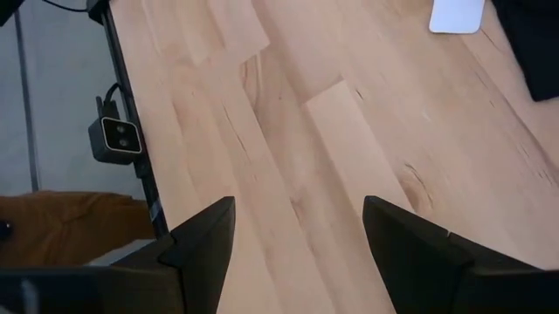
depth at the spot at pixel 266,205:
27.7cm
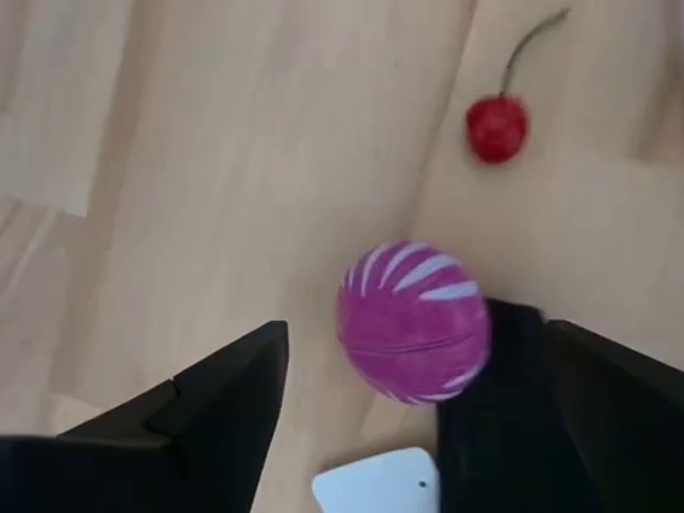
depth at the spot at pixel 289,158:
19.2cm
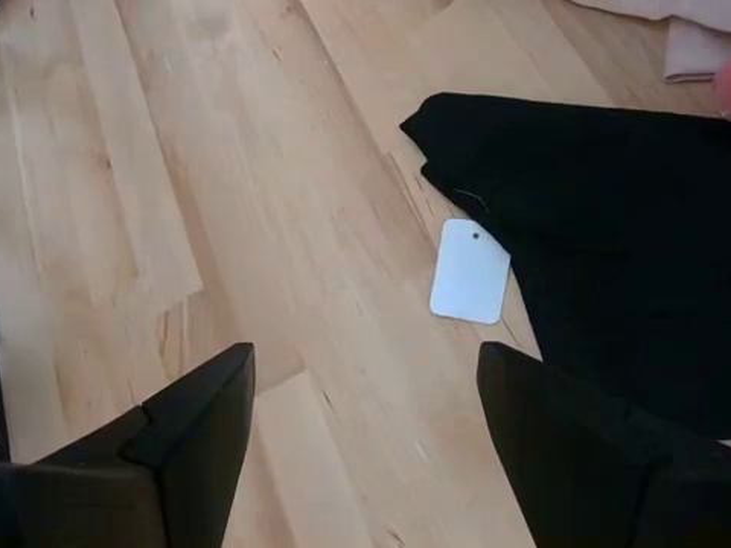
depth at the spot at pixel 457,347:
25.5cm
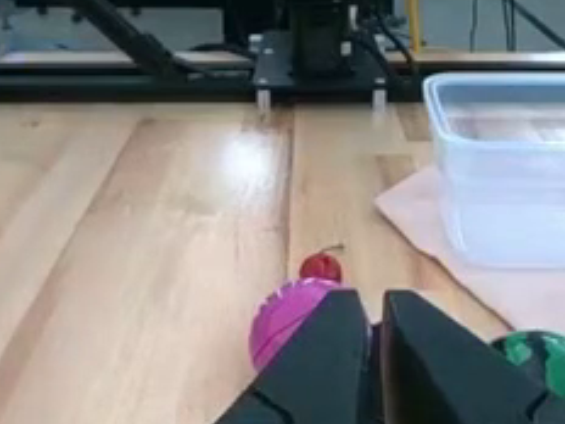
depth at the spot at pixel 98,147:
65.5cm
